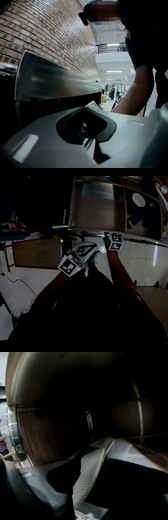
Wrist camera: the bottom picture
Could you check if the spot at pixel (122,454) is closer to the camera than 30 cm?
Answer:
yes
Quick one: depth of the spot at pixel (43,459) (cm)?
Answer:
~19.1 cm
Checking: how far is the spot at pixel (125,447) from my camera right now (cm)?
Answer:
~15.2 cm
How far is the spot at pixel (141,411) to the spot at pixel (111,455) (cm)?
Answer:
~32.6 cm
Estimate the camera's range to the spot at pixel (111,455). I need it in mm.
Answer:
~168 mm
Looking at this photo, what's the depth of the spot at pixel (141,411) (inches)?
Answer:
~8.8 in
